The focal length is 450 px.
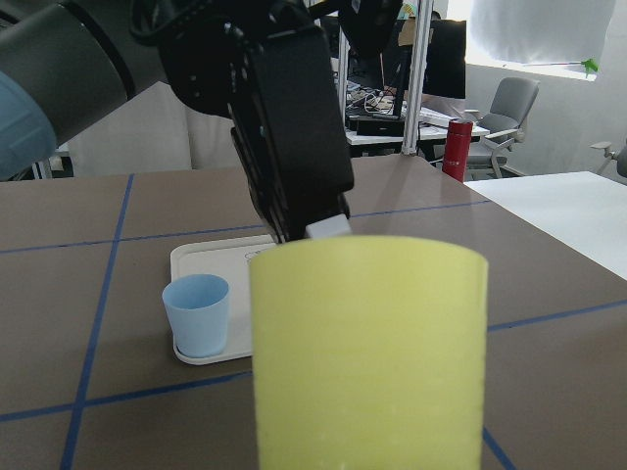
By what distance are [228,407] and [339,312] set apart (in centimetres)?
40.8

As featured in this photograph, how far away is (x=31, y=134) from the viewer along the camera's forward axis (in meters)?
0.25

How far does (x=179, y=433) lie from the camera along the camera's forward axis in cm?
45.2

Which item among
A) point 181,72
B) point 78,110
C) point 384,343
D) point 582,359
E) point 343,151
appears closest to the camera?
point 384,343

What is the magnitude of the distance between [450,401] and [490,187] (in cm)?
139.2

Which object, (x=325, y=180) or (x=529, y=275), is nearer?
(x=325, y=180)

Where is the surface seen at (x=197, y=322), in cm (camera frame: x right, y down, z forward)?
(-13.2, 10.1, 51.1)

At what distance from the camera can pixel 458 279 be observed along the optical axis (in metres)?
0.13

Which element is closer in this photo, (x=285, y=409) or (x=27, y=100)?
(x=285, y=409)

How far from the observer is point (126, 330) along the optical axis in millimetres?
597

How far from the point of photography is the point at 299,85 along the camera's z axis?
0.556ft

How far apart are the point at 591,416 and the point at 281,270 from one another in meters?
0.49

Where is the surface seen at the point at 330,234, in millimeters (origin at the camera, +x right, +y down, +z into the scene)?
(7, 0, 194)

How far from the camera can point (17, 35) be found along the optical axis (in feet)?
0.81

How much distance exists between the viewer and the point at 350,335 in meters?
0.12

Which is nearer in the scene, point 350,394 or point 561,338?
point 350,394

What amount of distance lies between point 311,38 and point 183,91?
80 mm

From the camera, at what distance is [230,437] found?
448 millimetres

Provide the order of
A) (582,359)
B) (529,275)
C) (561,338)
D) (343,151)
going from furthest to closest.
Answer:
1. (529,275)
2. (561,338)
3. (582,359)
4. (343,151)

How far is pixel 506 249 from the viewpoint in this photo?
821 millimetres

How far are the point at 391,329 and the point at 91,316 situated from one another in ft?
1.99

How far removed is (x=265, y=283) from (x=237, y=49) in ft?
0.34

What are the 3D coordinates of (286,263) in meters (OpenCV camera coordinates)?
(-0.008, 0.009, 0.128)
